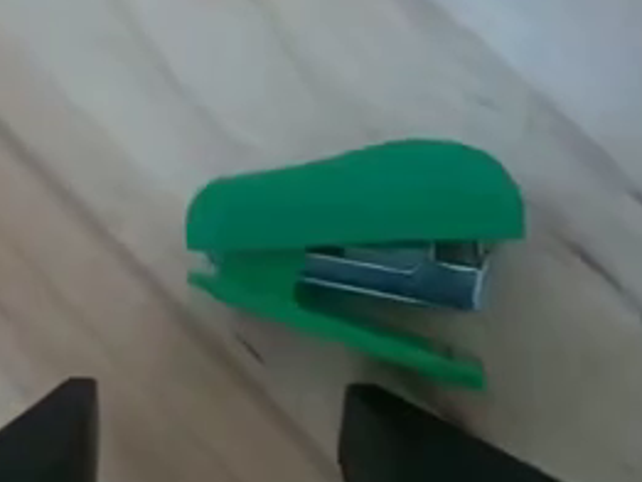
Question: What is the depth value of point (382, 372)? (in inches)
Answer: Approx. 4.2 inches

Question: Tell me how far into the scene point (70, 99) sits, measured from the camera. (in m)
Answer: Approx. 0.110 metres

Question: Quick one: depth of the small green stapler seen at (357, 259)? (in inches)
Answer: Approx. 3.9 inches

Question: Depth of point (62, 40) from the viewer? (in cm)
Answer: Approx. 11.0 centimetres

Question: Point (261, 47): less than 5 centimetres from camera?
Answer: No

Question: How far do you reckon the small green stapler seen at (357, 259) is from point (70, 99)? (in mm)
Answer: Approx. 46 millimetres

